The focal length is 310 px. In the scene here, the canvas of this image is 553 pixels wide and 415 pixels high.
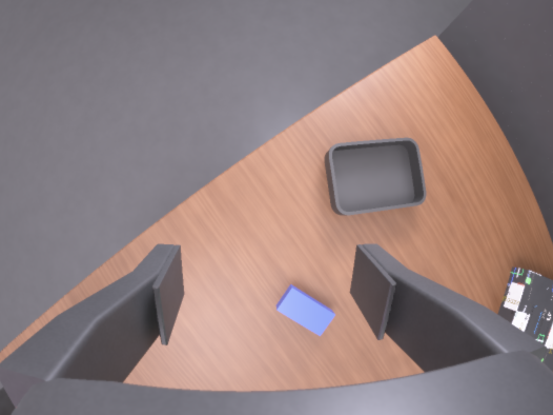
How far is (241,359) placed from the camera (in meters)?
0.39

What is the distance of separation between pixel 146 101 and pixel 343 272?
107.9 cm

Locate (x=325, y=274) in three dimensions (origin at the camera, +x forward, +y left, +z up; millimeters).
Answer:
(396, -64, -86)

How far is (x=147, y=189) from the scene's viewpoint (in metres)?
1.12

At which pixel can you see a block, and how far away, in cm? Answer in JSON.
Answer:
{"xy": [305, 310], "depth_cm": 37.2}

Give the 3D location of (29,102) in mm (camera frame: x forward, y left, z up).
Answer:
(1108, 1163, 515)

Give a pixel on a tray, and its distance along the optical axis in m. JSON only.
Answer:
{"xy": [374, 176], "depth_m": 0.400}

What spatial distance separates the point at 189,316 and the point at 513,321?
484mm

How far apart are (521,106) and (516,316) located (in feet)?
1.16

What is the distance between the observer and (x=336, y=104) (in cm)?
40.4

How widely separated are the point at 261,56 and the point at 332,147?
957 mm

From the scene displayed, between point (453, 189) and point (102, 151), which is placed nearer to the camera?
point (453, 189)

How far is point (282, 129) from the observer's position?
115.0cm

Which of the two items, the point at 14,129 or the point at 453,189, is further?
the point at 14,129

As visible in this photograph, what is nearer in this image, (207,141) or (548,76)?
(548,76)

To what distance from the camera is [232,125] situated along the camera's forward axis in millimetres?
1143

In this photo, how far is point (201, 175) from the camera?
3.714ft

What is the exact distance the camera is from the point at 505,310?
391 millimetres

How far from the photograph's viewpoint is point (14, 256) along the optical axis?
1.08 metres
